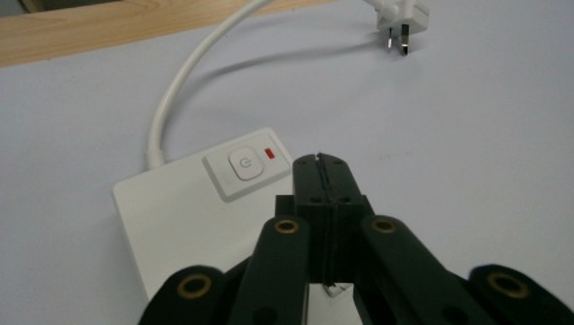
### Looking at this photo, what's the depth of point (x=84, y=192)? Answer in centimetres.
Looks like 15.6 cm.

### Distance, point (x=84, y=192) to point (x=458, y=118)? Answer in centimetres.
Roughly 25.5 cm.

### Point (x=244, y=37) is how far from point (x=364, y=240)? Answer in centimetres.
approx 22.3 cm

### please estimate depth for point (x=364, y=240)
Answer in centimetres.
7.0 cm, roughly.

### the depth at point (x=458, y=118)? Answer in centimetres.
It's roughly 22.6 cm from the lens.

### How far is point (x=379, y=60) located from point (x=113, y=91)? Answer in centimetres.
approx 20.9 cm

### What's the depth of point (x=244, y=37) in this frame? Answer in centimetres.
Approximately 24.7 cm.

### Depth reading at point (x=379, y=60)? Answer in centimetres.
It's roughly 25.3 cm from the lens.

